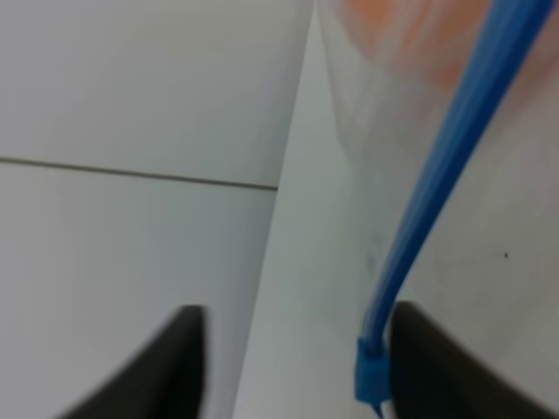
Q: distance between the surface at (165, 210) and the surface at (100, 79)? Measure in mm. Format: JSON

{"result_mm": 121}

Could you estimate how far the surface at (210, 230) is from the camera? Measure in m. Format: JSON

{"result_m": 0.489}

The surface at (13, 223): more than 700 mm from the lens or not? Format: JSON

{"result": false}

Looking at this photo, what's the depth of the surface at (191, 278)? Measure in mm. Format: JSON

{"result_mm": 496}

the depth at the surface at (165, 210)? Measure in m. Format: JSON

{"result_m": 0.474}

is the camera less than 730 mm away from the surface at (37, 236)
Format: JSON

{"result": true}

